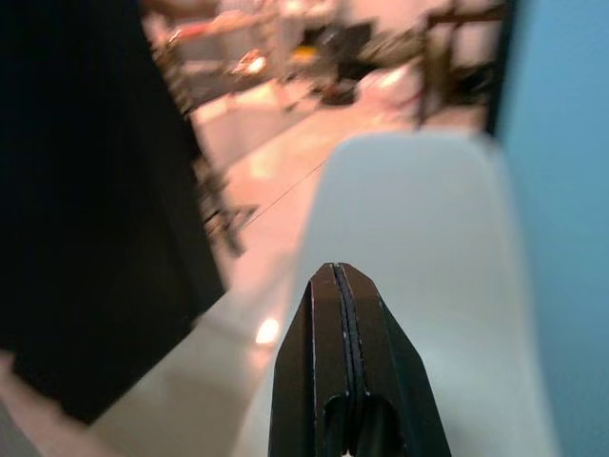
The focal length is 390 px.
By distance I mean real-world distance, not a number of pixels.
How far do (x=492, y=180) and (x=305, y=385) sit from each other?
39.3 cm

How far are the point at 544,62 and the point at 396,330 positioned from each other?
1.220 ft

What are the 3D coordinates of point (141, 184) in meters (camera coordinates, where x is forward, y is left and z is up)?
(0.918, 0.386, 0.095)

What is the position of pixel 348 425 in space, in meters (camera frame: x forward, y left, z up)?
(0.067, -0.008, -0.035)

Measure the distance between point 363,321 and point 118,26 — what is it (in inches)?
37.33

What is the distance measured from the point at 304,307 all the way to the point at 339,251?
1.343 ft

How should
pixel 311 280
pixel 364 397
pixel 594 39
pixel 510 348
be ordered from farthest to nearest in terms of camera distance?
pixel 510 348 → pixel 594 39 → pixel 311 280 → pixel 364 397

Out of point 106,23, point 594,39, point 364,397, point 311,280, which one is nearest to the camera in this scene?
point 364,397

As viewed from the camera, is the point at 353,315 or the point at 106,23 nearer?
the point at 353,315

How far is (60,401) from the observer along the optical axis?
2.811 ft

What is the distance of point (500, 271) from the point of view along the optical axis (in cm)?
42.4

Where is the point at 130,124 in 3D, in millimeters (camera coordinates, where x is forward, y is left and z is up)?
(872, 390, 225)

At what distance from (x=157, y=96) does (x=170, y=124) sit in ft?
0.240

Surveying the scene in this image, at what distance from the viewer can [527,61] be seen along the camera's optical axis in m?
0.356

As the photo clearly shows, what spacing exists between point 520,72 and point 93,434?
110.2 centimetres

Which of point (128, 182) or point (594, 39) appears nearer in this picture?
point (594, 39)

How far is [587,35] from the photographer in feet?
1.051

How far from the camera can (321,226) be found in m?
0.493

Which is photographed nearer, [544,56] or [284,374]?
[284,374]

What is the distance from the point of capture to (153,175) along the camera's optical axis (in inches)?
37.12

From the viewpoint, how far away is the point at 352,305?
0.083 meters

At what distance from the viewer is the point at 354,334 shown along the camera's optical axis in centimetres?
7.6

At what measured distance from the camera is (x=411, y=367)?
7.3 centimetres
